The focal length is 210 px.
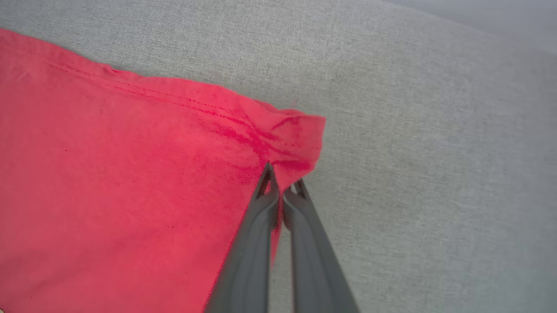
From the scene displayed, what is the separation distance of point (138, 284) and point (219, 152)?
124mm

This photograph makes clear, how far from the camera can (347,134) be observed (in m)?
0.174

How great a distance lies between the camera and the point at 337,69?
179mm

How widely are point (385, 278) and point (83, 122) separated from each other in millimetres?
281

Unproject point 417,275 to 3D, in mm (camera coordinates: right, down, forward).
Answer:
(115, 100, 171)

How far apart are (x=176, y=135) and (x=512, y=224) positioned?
11.69 inches

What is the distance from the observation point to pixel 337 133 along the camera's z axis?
174mm

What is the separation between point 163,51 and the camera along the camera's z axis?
0.178 m

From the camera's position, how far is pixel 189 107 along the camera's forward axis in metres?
0.175

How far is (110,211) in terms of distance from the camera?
169 mm

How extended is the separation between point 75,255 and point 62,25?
0.203 m

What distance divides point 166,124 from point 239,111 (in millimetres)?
62

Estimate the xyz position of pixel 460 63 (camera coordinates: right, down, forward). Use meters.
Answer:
(0.162, -0.081, 0.183)

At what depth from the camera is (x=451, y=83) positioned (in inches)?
7.09

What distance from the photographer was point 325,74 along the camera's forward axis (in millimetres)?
178

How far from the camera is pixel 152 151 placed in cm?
17.3

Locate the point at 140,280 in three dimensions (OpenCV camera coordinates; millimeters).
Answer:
(-109, 101, 165)

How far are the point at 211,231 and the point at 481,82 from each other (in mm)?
265
